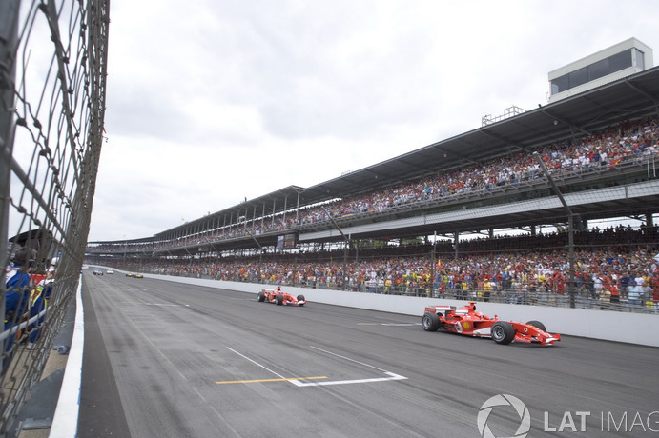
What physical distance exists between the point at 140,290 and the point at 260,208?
997 inches

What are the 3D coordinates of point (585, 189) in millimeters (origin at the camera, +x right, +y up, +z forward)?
(11818, 1347, 19154)

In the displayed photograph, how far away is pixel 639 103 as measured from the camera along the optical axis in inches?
784

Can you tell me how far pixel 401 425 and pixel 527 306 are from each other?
44.4ft

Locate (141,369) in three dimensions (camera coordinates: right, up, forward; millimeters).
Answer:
(-2835, -2281, 6268)

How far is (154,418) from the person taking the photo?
4.19 m

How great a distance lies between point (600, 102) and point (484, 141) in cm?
676

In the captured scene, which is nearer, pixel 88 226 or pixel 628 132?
pixel 88 226

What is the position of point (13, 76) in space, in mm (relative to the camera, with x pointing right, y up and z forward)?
(-874, 395, 1132)

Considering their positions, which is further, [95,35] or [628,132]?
[628,132]

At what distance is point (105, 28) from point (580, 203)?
2032 centimetres

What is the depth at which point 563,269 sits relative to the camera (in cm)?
1818

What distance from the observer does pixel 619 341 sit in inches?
503

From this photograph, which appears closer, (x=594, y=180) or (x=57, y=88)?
(x=57, y=88)

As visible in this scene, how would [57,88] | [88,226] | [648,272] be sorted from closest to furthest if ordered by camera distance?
[57,88], [88,226], [648,272]

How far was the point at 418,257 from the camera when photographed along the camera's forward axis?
28.6m

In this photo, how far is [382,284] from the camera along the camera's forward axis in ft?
82.7

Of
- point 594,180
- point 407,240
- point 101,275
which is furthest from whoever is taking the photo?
point 101,275

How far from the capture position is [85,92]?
333 centimetres

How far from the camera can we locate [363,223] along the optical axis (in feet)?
108

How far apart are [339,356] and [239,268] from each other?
4421 centimetres

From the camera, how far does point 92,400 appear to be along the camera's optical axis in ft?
15.5

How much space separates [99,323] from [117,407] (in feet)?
26.3
